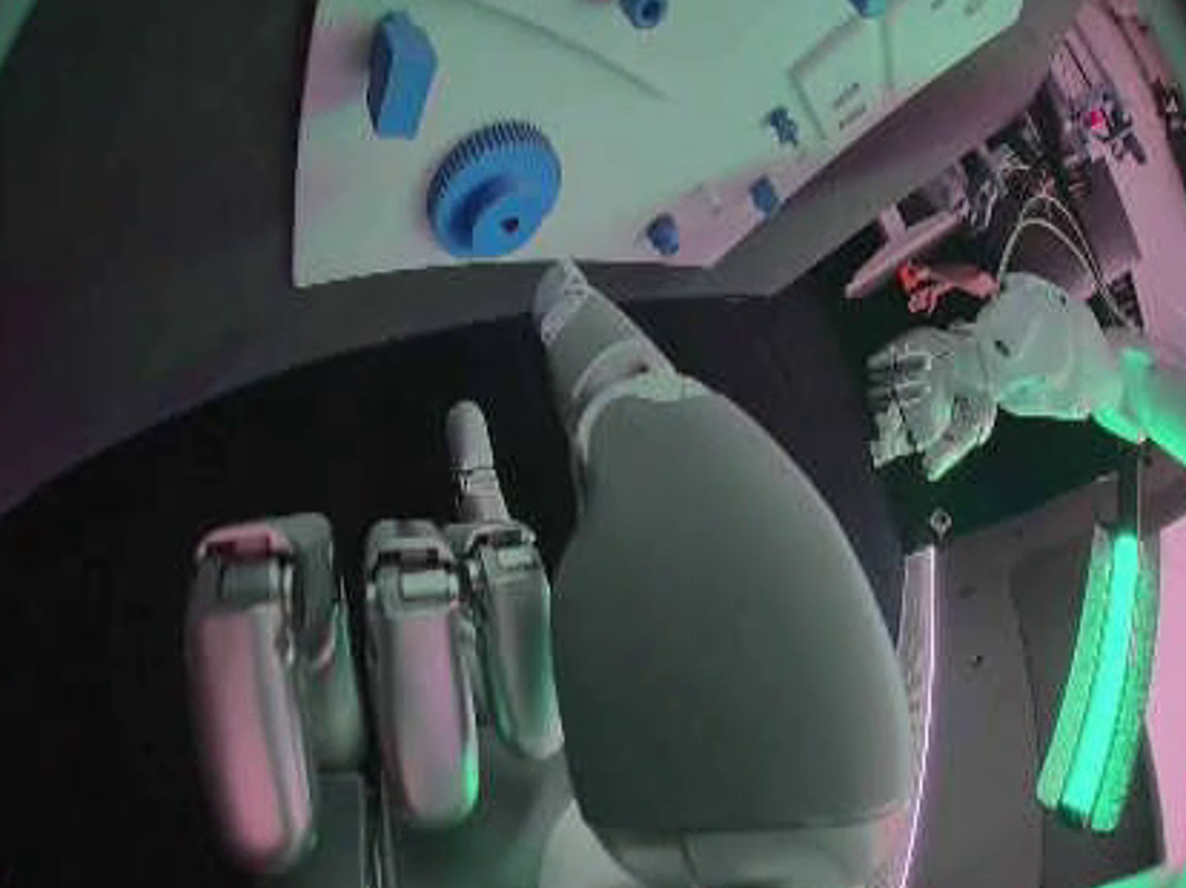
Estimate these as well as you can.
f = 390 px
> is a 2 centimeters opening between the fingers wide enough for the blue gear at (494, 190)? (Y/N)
N
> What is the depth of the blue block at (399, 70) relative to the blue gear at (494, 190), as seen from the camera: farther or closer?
closer
